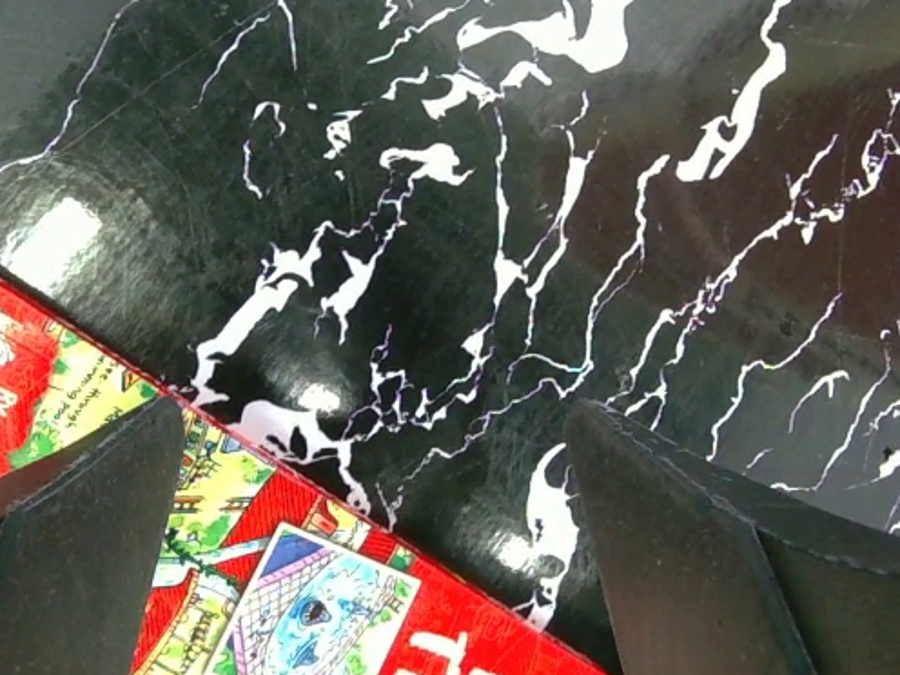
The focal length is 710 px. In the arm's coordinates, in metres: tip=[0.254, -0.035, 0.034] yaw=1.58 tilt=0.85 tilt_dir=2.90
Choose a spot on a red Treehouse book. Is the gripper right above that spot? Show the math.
Red Treehouse book: pixel (303, 637)
Spot straight below the gripper: (348, 401)
Error right in the image ≈ -0.013 m
Error up in the image ≈ -0.052 m
Image right, in the arm's axes = (cos(yaw), sin(yaw)) = (cos(1.58), sin(1.58)) = (-0.009, 1.000)
Image up, in the arm's axes = (-sin(yaw), cos(yaw)) = (-1.000, -0.009)
Move = error right × image right + error up × image up = -0.013 × (-0.009, 1.000) + (-0.052) × (-1.000, -0.009) = (0.052, -0.013) m
Target = tip + move = (0.254, -0.035) + (0.052, -0.013) = (0.306, -0.048) m
Length of the move = √(0.052² + (-0.013)²) = 0.054 m
Lined up (within 0.02 m)? 0.054 ≥ 0.02, so no
